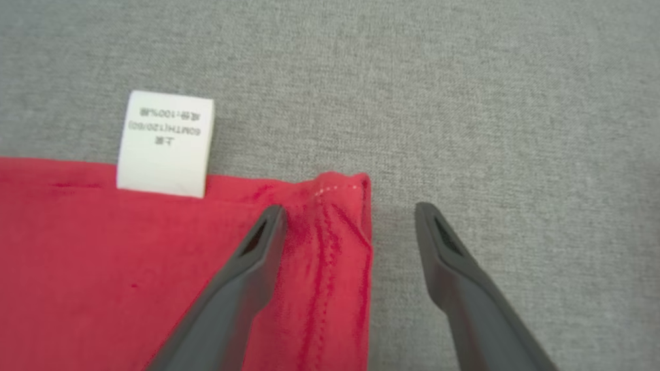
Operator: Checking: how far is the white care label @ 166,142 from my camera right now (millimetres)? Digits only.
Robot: 103
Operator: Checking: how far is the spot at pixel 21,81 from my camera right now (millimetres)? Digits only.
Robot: 121
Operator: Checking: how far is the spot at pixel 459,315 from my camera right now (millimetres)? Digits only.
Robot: 71
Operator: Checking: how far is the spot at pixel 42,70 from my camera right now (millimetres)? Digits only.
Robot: 124
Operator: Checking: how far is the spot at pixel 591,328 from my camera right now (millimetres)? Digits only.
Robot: 107
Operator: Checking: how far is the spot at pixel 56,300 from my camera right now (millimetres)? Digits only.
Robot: 95
